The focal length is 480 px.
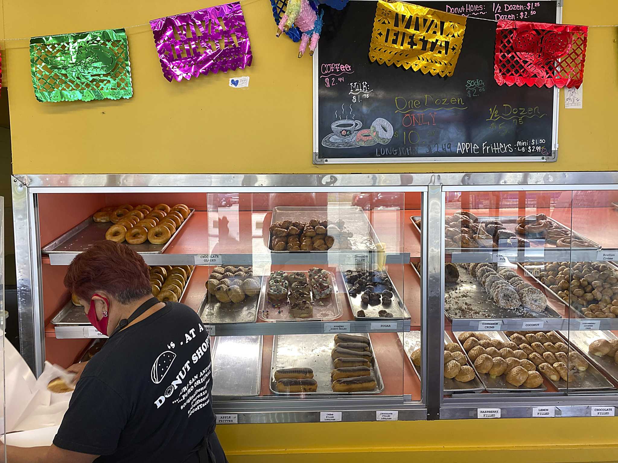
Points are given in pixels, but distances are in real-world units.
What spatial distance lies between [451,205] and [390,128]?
0.55 m

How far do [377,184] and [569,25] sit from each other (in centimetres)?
126

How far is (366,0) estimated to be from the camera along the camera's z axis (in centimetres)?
243

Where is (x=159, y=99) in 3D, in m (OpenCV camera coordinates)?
(-0.77, -0.68, 2.46)

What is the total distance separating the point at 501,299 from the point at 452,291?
28cm

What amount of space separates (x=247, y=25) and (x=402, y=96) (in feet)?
2.84

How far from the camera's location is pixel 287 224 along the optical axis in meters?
2.70

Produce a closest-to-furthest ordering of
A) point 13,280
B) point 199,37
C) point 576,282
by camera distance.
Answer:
point 199,37 < point 576,282 < point 13,280

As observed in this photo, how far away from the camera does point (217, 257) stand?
254 cm

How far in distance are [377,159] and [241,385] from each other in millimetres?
1503

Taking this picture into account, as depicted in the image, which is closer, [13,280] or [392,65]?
[392,65]

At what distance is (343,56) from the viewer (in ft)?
8.03

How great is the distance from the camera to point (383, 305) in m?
2.79

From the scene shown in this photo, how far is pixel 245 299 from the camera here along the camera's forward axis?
9.27 feet

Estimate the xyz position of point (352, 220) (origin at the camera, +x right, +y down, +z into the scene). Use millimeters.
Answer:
(240, -59, 2668)

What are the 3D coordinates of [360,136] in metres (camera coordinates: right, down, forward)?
(0.27, -0.50, 2.49)

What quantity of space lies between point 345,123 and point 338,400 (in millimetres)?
1525

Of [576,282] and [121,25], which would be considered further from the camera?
[576,282]

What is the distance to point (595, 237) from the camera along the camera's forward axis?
2.76 meters

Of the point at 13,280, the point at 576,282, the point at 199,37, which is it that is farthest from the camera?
the point at 13,280

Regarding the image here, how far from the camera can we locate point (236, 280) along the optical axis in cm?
281

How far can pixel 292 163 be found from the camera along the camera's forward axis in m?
2.52
